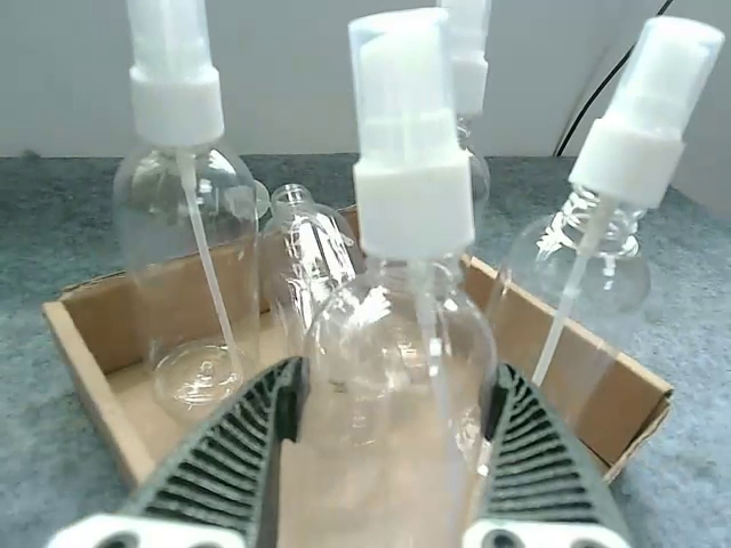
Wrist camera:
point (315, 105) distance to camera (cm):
39
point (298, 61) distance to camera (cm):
37
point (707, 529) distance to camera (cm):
18
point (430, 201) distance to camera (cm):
9
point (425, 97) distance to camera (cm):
9
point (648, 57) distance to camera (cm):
12
